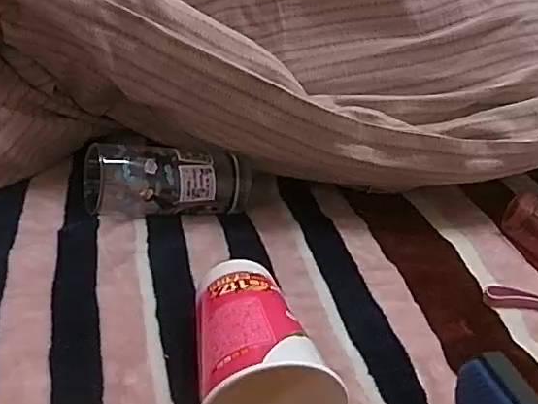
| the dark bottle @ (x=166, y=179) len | 15.4cm |
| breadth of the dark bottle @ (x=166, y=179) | 5.9cm |
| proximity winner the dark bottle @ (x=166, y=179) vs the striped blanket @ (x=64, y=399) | the striped blanket |
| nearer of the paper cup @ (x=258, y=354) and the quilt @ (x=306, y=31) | the paper cup |
